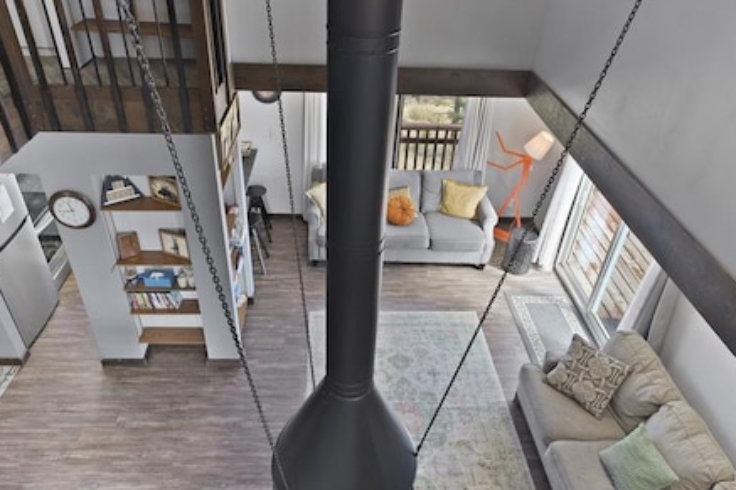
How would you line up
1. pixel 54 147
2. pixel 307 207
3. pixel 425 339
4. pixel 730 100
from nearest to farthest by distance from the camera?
pixel 730 100 → pixel 54 147 → pixel 425 339 → pixel 307 207

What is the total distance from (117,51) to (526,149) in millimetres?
4308

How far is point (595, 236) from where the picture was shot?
588cm

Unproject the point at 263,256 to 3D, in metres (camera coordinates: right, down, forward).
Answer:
(-1.26, 0.14, 6.37)

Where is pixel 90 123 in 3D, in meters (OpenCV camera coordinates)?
(-1.82, -0.80, 3.41)

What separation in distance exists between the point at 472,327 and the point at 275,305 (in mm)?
2098

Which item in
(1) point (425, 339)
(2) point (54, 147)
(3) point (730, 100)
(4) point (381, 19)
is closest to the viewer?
(4) point (381, 19)

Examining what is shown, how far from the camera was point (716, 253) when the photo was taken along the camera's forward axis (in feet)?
8.11

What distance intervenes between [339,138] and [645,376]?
380 centimetres

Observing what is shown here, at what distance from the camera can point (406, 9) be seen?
4337mm

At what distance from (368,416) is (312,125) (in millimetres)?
5141

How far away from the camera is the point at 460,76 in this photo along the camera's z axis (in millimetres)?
4618

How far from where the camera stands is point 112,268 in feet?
14.4

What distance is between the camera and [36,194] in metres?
6.22

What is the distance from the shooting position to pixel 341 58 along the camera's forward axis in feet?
3.85

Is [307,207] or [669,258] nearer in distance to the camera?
[669,258]

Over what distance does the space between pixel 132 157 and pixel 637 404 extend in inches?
162

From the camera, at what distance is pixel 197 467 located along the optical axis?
4.13 metres

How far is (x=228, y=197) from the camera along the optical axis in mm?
4963

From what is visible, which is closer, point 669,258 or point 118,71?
point 669,258

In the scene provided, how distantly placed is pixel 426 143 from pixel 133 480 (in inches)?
195

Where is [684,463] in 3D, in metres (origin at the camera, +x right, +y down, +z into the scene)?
(2.02, 1.40, 3.58)

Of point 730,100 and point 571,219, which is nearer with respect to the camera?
point 730,100
